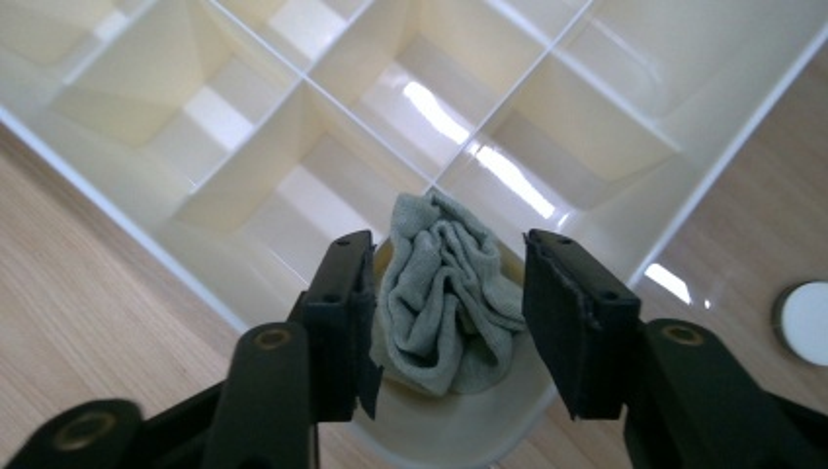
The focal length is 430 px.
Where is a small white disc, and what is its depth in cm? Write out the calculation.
Position in the image: (803, 323)
Edges: (799, 284), (799, 358)
Span in pixels = 358 − 284 = 74 px
Actual span ≈ 3.1 cm
Depth = focal length × actual span ÷ span in pixels = 430 × 3.1 ÷ 74 = 18.0 cm
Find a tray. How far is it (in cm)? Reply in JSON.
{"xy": [176, 147], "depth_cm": 18.6}
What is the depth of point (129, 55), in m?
0.150
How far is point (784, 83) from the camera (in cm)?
11.6
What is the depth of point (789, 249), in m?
0.187
